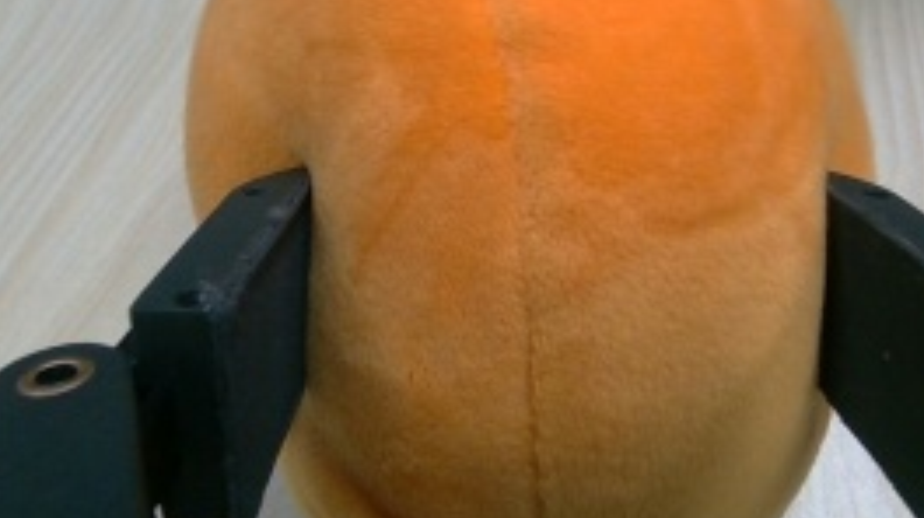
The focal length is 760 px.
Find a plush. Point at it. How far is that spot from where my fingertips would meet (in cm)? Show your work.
Where the fingertips would meet: pixel (551, 219), depth: about 11.4 cm
Plush: pixel (519, 36), depth: about 7.6 cm
Ahead = object depth - fingertip depth = 7.6 - 11.4 = -3.8 cm
Right of the fingertips: about -0.6 cm
Down from the fingertips: about -2.1 cm
Total distance = sqrt(ahead^2 + right^2 + down^2) = sqrt((-3.8)^2 + (-0.6)^2 + (-2.1)^2) = 4.4 cm
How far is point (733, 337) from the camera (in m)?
0.08
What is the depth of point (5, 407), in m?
0.06
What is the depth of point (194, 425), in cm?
6.7
